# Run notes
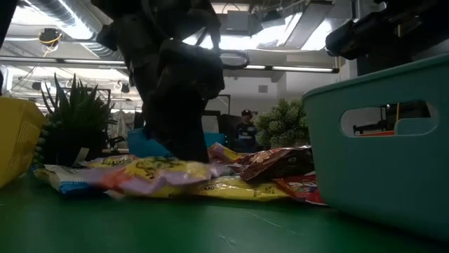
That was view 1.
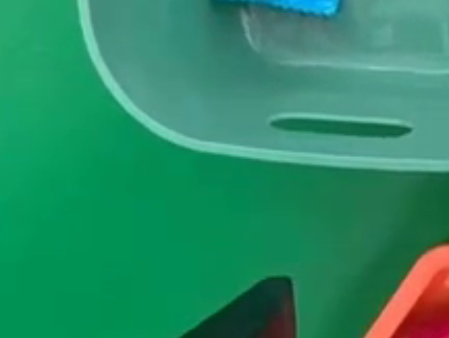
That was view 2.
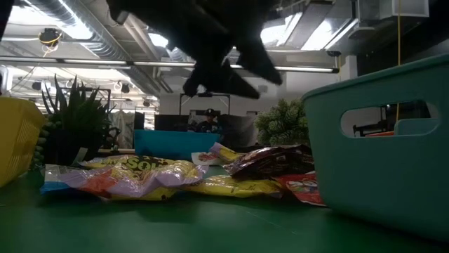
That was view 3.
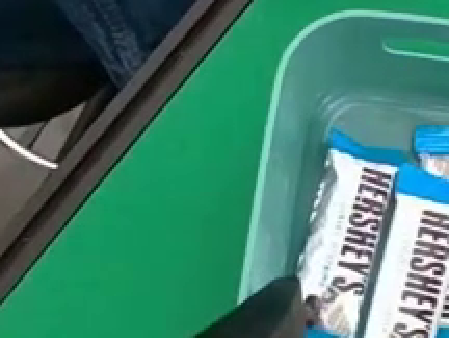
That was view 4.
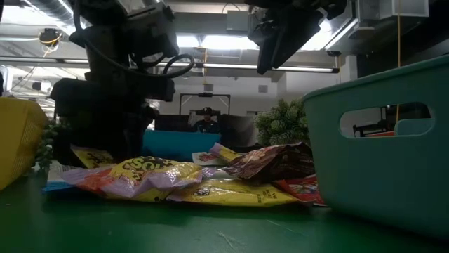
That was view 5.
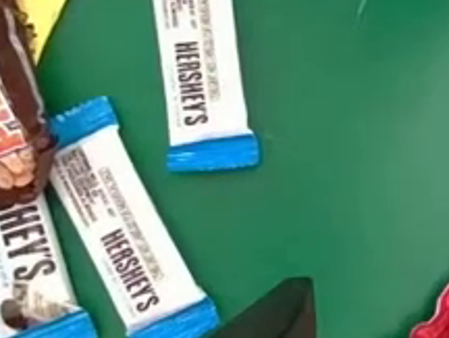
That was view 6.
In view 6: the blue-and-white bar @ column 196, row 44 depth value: 10.2 in
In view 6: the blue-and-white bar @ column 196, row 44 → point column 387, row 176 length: 3.4 in
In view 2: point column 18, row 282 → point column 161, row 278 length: 2.2 in
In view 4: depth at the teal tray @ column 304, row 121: 10.6 in
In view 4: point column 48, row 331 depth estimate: 11.7 in
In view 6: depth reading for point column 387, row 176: 10.1 in
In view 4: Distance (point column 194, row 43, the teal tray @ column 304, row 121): 2.8 in
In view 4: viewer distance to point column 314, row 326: 10.3 in
